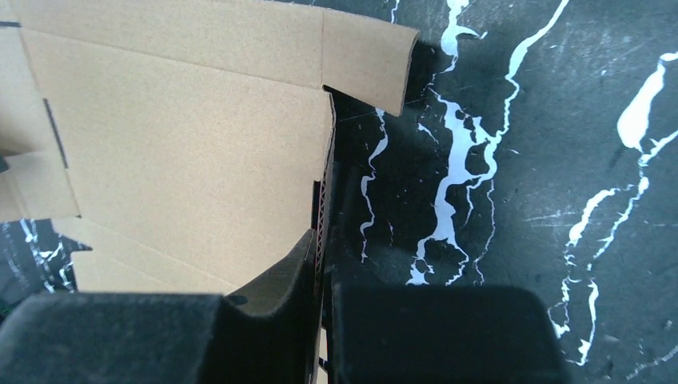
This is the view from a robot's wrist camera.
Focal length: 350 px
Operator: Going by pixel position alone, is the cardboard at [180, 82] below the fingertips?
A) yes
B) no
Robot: B) no
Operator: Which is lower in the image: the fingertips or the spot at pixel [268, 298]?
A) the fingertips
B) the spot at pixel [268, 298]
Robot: B) the spot at pixel [268, 298]
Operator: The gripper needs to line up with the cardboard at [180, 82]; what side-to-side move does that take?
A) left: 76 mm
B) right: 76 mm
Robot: A) left: 76 mm
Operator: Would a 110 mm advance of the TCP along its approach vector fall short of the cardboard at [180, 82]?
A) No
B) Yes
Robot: A) No
